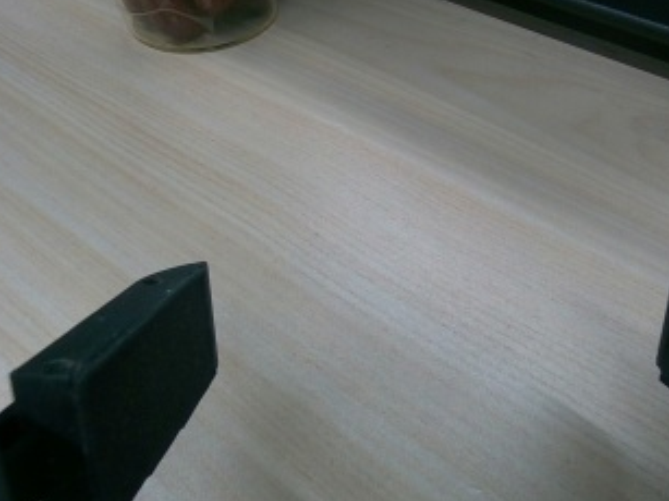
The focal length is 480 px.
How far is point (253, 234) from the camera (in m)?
0.138
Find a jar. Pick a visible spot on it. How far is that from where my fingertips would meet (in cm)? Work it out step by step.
Where the fingertips would meet: pixel (431, 275), depth ≈ 11.2 cm
Jar: pixel (184, 18), depth ≈ 18.1 cm
Forward = object depth - fingertip depth = 18.1 - 11.2 = 6.9 cm
Right of the fingertips ≈ -8.9 cm
Down from the fingertips ≈ -9.5 cm
Total distance = √(forward² + right² + down²) = √(6.9² + (-8.9)² + (-9.5)²) = 14.7 cm
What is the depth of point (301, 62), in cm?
19.0
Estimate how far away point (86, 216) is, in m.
0.140
